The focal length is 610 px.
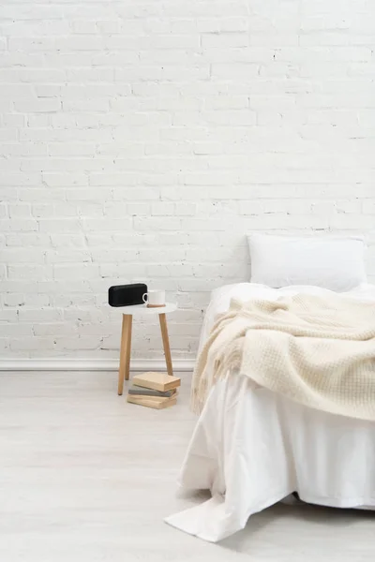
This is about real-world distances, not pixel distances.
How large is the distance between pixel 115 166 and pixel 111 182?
0.10 metres

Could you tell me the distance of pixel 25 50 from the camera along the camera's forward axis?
3822 mm

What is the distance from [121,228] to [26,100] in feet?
3.27

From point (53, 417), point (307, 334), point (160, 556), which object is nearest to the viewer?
point (160, 556)

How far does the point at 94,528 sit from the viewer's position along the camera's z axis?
6.07ft

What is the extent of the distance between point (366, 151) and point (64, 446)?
2.56m

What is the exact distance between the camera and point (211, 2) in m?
3.76

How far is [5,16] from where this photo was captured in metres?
3.81

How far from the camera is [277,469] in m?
1.89

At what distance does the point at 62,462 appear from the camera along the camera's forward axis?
2.39 meters

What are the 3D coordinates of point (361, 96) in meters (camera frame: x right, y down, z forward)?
(1.08, -1.15, 3.80)

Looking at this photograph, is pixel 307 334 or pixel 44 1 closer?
pixel 307 334

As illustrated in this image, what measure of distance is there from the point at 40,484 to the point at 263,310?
1078mm

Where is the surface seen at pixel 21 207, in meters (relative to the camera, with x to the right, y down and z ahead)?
(-1.06, -0.47, 3.90)

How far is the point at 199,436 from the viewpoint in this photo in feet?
6.64

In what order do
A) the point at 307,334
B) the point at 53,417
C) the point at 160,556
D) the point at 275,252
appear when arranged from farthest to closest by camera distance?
the point at 275,252
the point at 53,417
the point at 307,334
the point at 160,556

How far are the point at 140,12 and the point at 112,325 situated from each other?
1.97 metres

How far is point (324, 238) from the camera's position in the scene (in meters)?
3.76

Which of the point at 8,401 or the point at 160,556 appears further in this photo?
the point at 8,401

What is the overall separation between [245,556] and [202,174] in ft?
8.50

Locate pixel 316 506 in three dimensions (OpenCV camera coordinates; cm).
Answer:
(43, 74, 201)

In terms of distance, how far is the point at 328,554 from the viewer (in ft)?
5.60

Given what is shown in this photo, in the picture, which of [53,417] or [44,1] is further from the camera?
[44,1]
